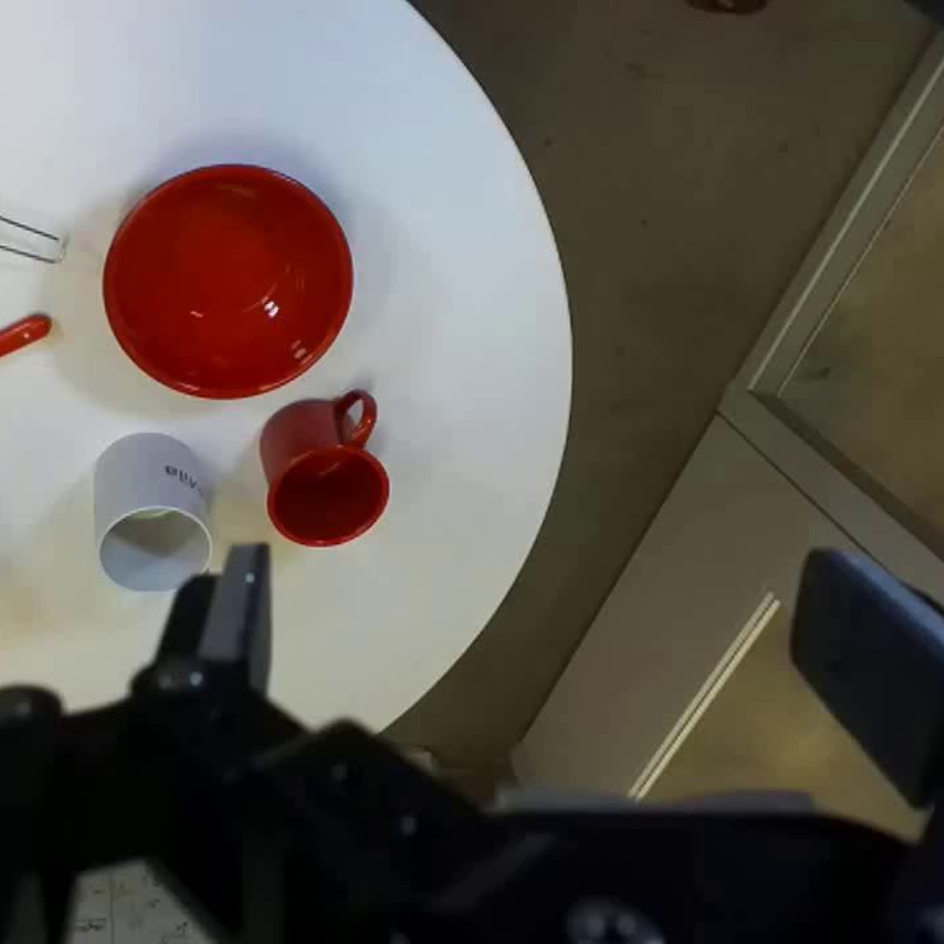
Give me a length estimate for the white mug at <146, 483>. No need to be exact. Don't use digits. Twelve centimetres
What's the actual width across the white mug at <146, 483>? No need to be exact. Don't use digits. Eight centimetres
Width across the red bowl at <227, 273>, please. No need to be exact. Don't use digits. Sixteen centimetres
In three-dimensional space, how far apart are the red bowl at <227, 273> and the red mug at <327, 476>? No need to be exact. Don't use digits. Seventeen centimetres
